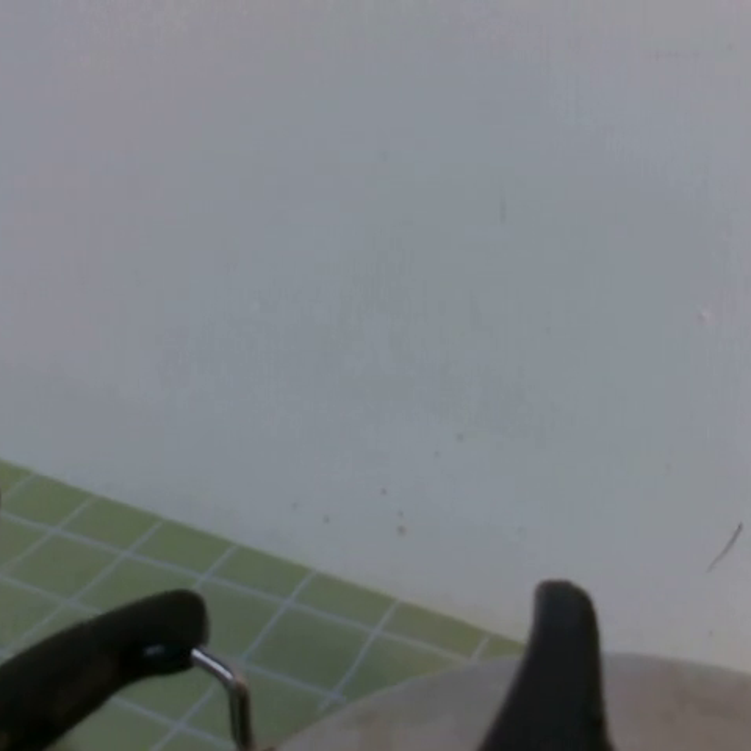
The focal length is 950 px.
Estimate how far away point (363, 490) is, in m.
0.428
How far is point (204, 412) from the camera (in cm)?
45.2
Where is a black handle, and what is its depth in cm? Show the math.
Location: (43, 692)
Edges: (60, 632), (100, 704)
Span in pixels = √((100 − 60)² + (704 − 632)²) = 82 px
True span ≈ 1.9 cm
Depth = focal length × true span / span in pixels = 950 × 1.9 / 82 = 22.0 cm
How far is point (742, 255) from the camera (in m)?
0.308
